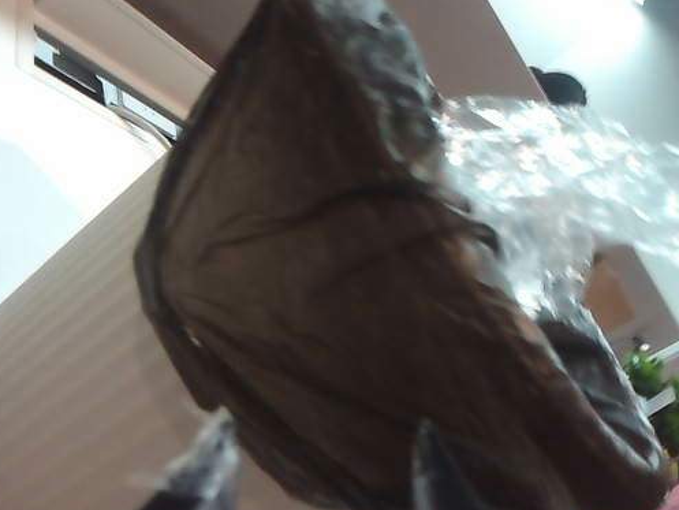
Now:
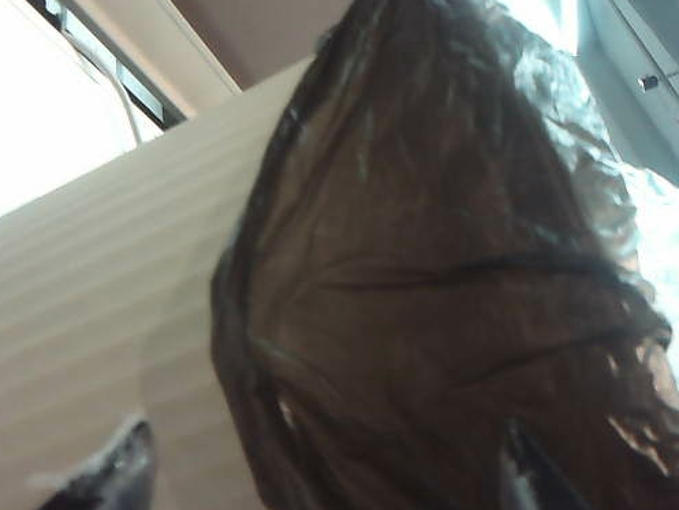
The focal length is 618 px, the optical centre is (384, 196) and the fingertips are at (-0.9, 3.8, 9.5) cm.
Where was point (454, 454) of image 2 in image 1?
[322, 348]
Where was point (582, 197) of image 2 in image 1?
[391, 137]
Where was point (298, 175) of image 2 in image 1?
[195, 168]
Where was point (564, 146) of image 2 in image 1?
[375, 102]
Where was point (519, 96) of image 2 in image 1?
[343, 70]
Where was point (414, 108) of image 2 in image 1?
[268, 99]
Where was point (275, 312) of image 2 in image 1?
[182, 270]
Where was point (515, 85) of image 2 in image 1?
[341, 63]
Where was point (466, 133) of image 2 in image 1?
[304, 108]
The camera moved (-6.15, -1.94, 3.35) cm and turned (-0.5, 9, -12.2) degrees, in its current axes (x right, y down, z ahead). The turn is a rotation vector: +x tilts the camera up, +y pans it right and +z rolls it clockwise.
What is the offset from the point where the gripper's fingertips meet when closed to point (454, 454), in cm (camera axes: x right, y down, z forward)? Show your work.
Match in image 1: (322, 348)
Lens distortion: small
With the camera's turn undone = (322, 348) rotated by (0.5, -9, 12.2) degrees = (191, 320)
Shift in x = 191 - 454 = -263 px
Pixels from centre = 191 - 384 = -193 px
Depth = (focal length * move right - pixels from centre * move ahead) / shift = (618 * (-6.15) - (-193) * 3.35) / (-263) = (-3800.7 - (-646.55)) / (-263) = -3154.15 / (-263) = 12.0 cm
Right of the camera = (x - centre x) * depth / focal length = (454 - 384) * 12.0 / 618 = 1.4 cm
Down from the camera = (y - centre y) * depth / focal length = (454 - 196) * 12.0 / 618 = 5.0 cm
From the fingertips = (right, down, depth) - fingertips = (1.4, 5.0, 12.0) - (-0.9, 3.8, 9.5) = (2.3, 1.2, 2.5) cm
Would closing now pinch that exact spot? no
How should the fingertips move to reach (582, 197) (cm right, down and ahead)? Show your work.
Match in image 1: (391, 137)
Lens distortion: small
With the camera's turn undone = (391, 137) rotated by (0.5, -9, 12.2) degrees = (307, 123)
Shift in x = 307 - 582 = -275 px
Pixels from centre = 307 - 384 = -77 px
Depth = (focal length * move right - pixels from centre * move ahead) / shift = (618 * (-6.15) - (-77) * 3.35) / (-275) = (-3800.7 - (-257.95)) / (-275) = -3542.75 / (-275) = 12.9 cm
Right of the camera = (x - centre x) * depth / focal length = (582 - 384) * 12.9 / 618 = 4.1 cm
Down from the camera = (y - centre y) * depth / focal length = (197 - 196) * 12.9 / 618 = 0.0 cm
From the fingertips = (right, down, depth) - fingertips = (4.1, 0.0, 12.9) - (-0.9, 3.8, 9.5) = (5.0, -3.8, 3.4) cm
Would closing now pinch that exact spot? no
